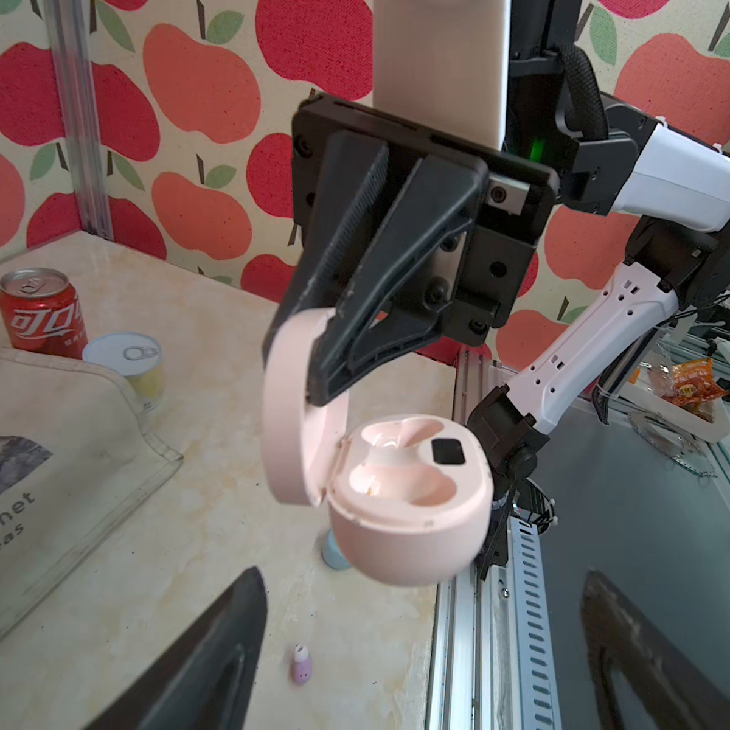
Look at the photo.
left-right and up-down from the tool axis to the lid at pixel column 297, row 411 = 2.6 cm to the left, 4.1 cm up.
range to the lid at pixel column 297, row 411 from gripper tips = 4.9 cm.
